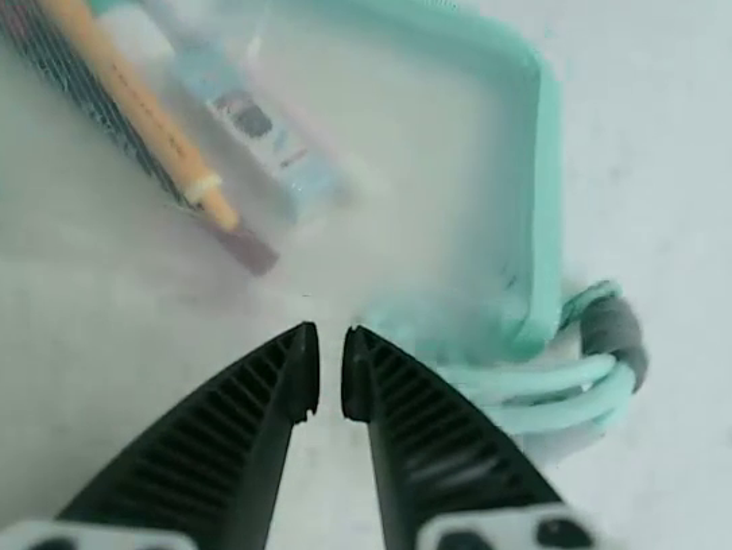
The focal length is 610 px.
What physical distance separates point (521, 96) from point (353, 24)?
75 mm

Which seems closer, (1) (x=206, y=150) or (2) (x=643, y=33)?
(1) (x=206, y=150)

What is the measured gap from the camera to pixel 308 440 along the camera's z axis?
0.174 meters

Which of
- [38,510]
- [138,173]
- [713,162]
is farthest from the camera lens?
[713,162]

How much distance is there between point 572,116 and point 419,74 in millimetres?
66

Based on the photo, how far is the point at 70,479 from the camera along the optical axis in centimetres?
15.7

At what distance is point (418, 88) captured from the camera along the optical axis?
0.244 metres

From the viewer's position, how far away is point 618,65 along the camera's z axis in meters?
0.275

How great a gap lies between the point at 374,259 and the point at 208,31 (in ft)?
0.367

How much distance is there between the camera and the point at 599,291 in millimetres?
203

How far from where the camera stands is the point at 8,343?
6.65 inches

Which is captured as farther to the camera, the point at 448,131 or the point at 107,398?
the point at 448,131

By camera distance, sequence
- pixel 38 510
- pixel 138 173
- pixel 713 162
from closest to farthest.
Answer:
pixel 38 510 < pixel 138 173 < pixel 713 162

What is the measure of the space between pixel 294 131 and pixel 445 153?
5.8 centimetres

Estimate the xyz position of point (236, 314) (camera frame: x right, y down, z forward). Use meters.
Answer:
(-0.040, 0.012, 0.186)

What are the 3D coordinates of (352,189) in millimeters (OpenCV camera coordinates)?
(-5, -30, 216)

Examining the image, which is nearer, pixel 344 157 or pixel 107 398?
pixel 107 398

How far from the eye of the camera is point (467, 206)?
0.729 ft

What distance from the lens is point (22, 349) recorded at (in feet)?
0.554

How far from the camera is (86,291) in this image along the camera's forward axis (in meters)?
0.180

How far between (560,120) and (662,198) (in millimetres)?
51

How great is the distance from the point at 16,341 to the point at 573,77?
23.5 cm

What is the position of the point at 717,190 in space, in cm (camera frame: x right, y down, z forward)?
(14.5, -3.5, 25.1)
